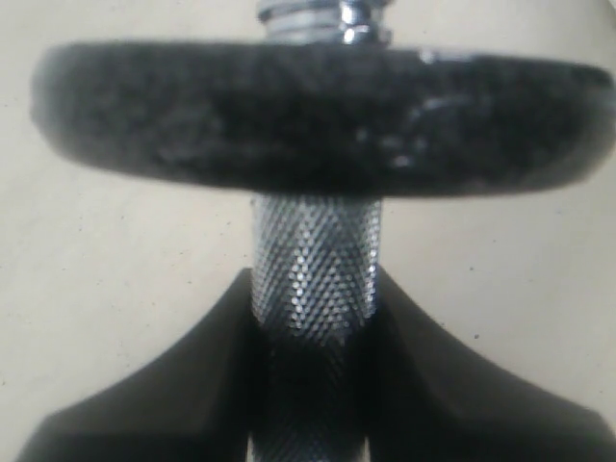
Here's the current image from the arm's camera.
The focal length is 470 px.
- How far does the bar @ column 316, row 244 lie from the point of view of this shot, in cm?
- Estimated at 9.1 centimetres.
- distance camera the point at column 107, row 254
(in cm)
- 25.6 centimetres, roughly.
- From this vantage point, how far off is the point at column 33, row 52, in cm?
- Looks like 33.2 centimetres.
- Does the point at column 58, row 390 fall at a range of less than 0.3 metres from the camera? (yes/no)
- yes
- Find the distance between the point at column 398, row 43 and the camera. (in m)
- That's 0.258 metres.
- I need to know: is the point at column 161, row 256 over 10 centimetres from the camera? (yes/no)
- yes
